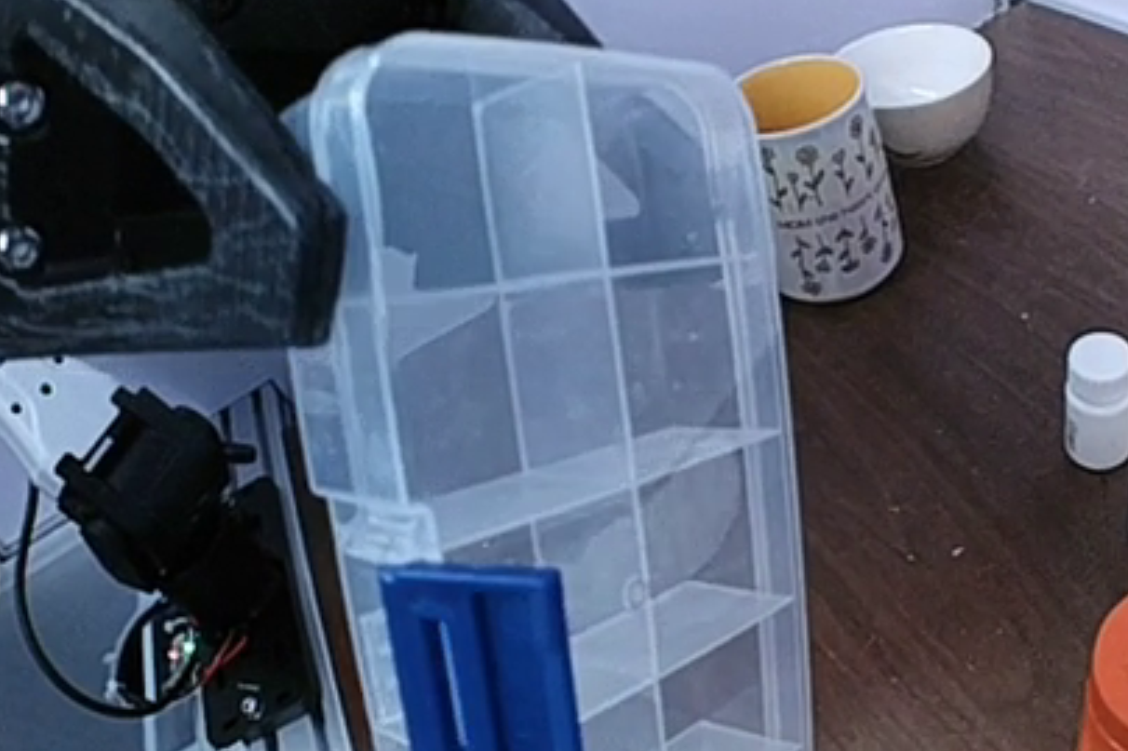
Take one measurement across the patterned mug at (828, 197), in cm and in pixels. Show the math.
Real size ≈ 14.0 cm
Edge pixels: (801, 55), (848, 297)
Apparent size = √((848 - 801)² + (297 - 55)²) = 247 px
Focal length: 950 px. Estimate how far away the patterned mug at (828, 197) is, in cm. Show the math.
Distance from the camera = focal length × real size / apparent size = 950 × 14.0 / 247 = 53.8 cm
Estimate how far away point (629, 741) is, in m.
0.110
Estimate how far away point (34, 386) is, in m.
0.425
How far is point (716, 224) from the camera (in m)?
0.122
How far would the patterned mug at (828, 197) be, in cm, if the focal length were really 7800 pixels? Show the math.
Distance from the camera = focal length × real size / apparent size = 7800 × 14.0 / 247 = 442.1 cm
